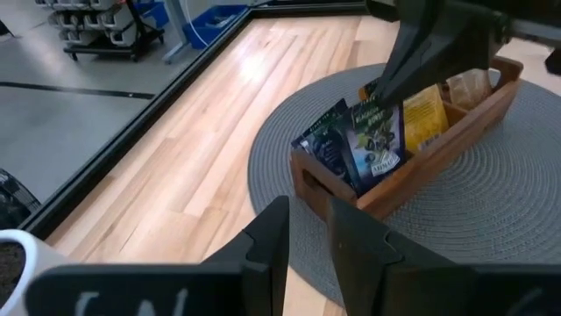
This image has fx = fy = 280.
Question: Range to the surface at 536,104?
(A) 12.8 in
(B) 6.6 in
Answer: (A)

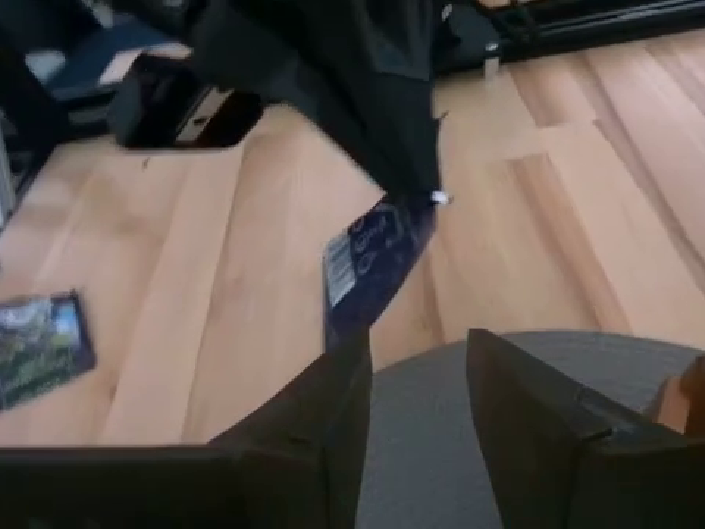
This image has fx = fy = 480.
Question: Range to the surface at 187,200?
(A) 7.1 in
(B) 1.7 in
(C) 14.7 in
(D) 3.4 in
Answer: (C)

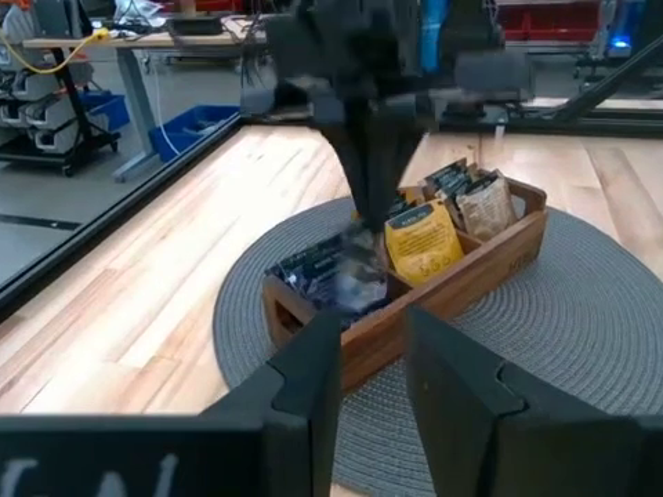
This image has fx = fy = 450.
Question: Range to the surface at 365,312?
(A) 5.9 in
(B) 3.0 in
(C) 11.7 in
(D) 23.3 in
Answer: (C)

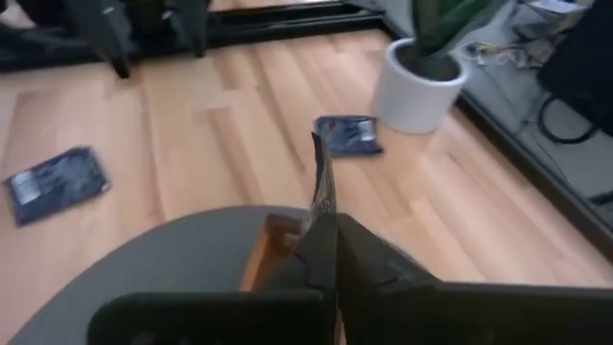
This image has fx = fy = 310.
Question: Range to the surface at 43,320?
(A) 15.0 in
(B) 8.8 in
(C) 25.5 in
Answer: (B)

